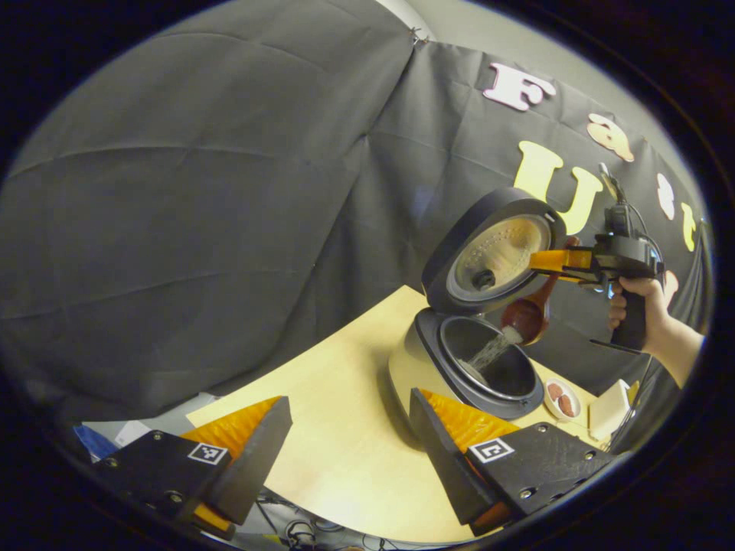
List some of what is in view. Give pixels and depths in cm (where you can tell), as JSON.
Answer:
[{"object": "rice cooker", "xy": [470, 368]}, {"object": "wooden spoon", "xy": [526, 317]}, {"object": "bench", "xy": [333, 443], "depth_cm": 27.1}]

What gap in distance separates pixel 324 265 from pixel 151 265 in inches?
27.12

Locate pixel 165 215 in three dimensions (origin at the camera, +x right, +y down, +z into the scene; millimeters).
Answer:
(-473, -171, 420)

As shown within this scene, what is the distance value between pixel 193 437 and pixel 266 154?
0.709m

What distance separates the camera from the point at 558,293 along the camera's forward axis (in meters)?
0.712

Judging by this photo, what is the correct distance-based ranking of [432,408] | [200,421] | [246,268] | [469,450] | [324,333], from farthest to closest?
[324,333] > [246,268] > [200,421] > [432,408] > [469,450]

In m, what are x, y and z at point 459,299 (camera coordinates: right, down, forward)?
(0.169, 0.048, 0.423)

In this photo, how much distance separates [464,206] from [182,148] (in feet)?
2.858

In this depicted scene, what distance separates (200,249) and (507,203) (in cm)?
68.8

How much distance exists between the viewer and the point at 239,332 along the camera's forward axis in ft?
2.574

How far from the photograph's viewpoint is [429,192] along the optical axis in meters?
0.827

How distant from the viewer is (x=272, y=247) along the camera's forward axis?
74.9 centimetres

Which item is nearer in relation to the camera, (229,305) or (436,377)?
(436,377)

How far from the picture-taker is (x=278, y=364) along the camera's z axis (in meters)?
1.064

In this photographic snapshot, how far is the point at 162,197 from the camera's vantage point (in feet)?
1.284

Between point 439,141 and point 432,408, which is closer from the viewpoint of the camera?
point 432,408

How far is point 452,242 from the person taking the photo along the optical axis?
337 millimetres

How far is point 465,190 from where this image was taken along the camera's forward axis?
779 mm
